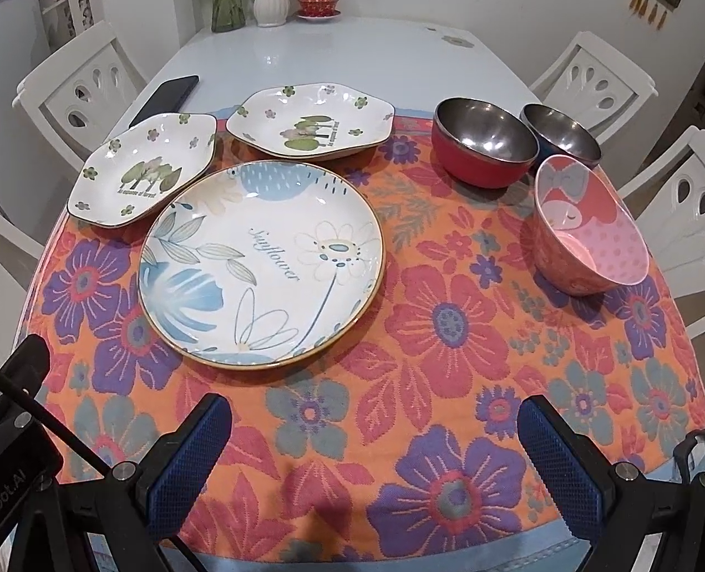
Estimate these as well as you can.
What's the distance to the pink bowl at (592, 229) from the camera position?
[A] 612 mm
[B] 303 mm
B

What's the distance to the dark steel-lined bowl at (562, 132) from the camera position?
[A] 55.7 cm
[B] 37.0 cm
B

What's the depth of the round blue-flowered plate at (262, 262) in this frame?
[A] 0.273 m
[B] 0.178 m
A

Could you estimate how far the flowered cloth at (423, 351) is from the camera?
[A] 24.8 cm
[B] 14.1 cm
A

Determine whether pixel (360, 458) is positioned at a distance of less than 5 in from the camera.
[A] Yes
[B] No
B

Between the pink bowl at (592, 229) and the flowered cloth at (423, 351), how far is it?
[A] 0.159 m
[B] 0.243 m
B

